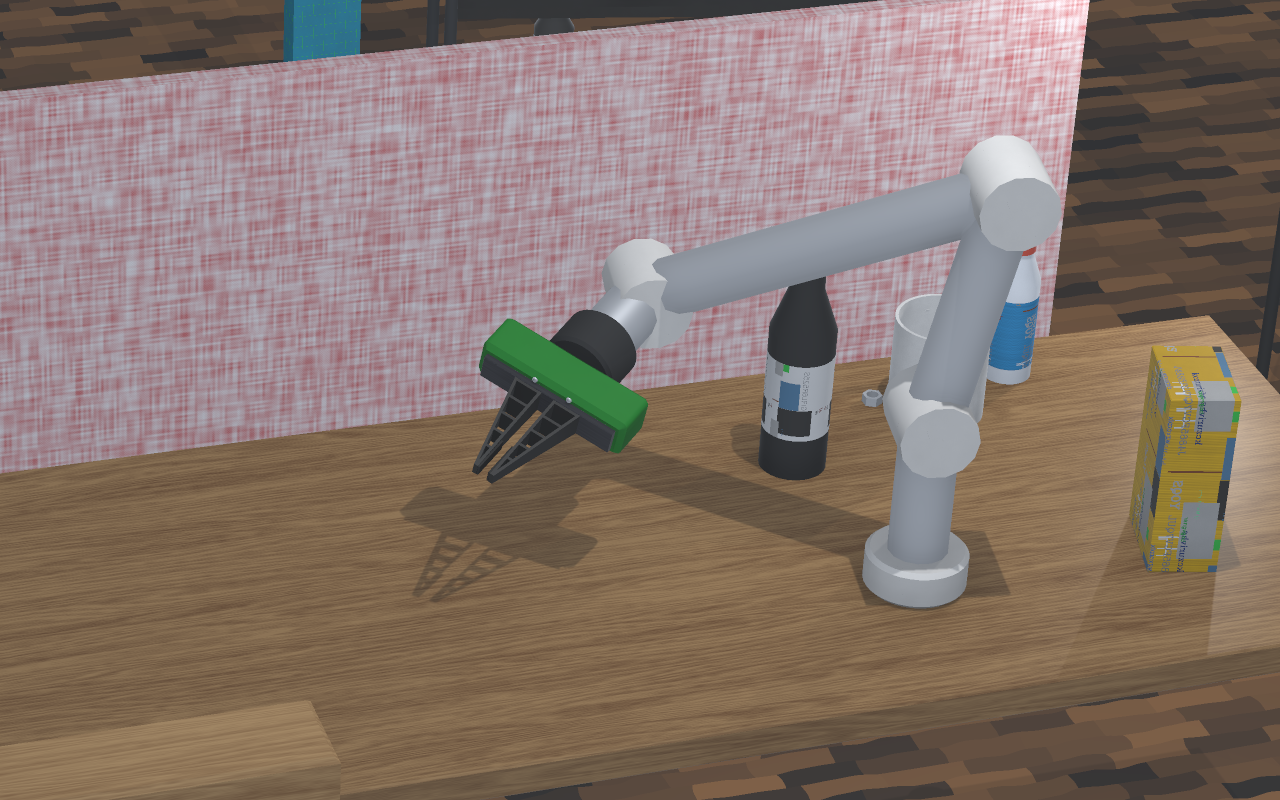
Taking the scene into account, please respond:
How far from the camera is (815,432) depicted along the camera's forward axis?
3.843 meters

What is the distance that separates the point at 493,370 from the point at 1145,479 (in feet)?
1.883

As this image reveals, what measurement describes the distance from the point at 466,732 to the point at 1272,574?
0.742m

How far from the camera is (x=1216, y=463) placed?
3.715 meters

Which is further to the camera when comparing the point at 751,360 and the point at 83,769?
the point at 751,360

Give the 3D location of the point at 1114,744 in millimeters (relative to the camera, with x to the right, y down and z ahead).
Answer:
(511, 371, 4728)

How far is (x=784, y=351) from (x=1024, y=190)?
0.368m

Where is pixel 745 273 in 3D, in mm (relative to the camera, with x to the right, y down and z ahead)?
(88, -106, 3678)

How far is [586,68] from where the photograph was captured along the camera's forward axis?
419.9cm

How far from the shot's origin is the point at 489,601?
367.1cm

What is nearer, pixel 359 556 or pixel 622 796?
pixel 359 556

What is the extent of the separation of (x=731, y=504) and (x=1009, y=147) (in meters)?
0.460

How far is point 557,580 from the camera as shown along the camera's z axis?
3.704m

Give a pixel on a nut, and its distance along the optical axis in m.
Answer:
(872, 398), 3.975 m

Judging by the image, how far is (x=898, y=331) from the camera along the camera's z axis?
154.47 inches

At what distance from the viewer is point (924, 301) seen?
3.968 metres

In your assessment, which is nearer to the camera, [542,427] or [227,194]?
[542,427]

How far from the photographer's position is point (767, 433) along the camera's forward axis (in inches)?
151.72
